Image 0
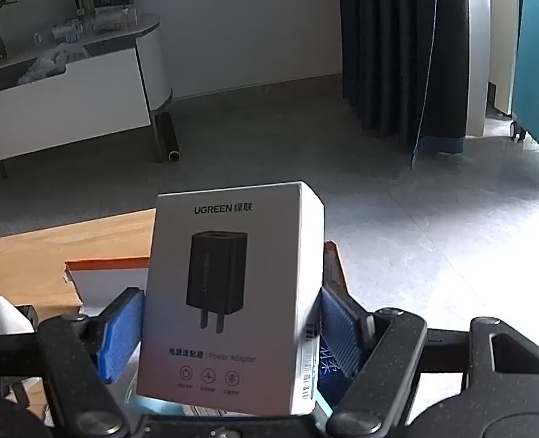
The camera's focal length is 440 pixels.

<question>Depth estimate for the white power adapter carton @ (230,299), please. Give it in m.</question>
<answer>About 0.119 metres from the camera.</answer>
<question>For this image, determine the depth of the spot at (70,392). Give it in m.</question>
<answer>Close to 0.062 metres.</answer>
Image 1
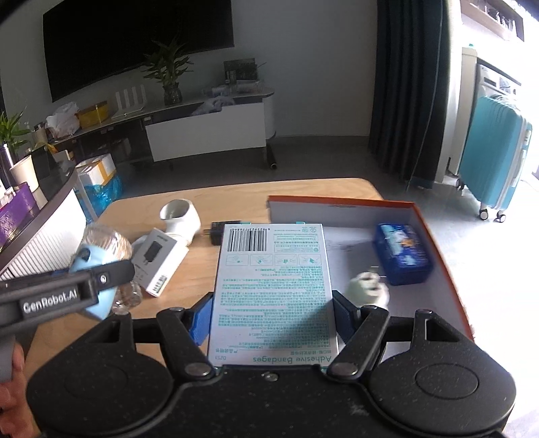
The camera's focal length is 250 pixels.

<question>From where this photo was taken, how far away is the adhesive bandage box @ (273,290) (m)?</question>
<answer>Close to 0.121 metres.</answer>
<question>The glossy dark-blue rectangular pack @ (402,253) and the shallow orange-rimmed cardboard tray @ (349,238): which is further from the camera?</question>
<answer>The shallow orange-rimmed cardboard tray is further.</answer>
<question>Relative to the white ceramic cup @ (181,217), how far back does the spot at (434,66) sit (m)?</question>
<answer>Depth difference is 0.419 metres.</answer>
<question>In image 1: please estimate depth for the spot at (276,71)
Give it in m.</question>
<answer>Depth: 1.314 metres.</answer>
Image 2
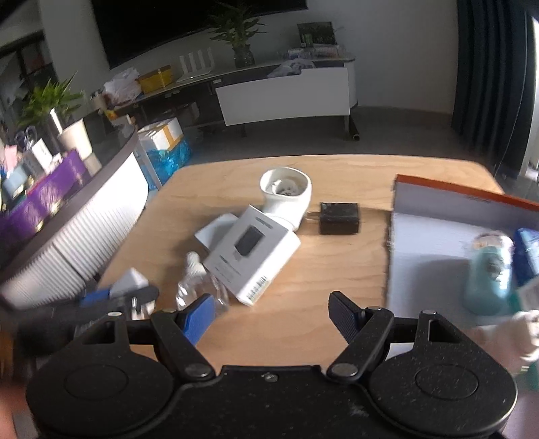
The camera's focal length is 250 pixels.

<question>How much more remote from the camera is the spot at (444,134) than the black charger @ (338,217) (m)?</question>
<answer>By about 0.889 metres.</answer>
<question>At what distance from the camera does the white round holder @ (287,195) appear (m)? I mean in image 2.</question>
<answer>Roughly 0.243 metres from the viewpoint.</answer>
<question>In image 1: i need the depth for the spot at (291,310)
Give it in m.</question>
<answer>I'd estimate 0.114 metres.</answer>
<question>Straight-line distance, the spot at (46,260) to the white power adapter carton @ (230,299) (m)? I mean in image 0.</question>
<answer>Somewhere around 0.385 metres.</answer>
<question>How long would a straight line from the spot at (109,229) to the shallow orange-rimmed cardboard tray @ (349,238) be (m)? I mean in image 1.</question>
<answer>0.300 metres or so.</answer>
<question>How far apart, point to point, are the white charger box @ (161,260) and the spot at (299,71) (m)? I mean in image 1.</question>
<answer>Somewhere around 1.511 metres.</answer>
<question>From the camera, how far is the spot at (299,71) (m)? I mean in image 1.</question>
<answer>Roughly 1.319 metres from the viewpoint.</answer>
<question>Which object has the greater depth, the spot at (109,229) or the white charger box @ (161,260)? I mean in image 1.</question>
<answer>Looks like the white charger box @ (161,260).</answer>
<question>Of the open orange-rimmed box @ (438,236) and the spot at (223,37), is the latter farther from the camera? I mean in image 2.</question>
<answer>yes</answer>
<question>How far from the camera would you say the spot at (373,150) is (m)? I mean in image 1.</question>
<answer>It's about 1.492 metres away.</answer>
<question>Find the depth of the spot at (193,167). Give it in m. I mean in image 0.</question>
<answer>About 1.360 metres from the camera.</answer>
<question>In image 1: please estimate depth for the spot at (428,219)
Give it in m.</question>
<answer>1.001 metres.</answer>
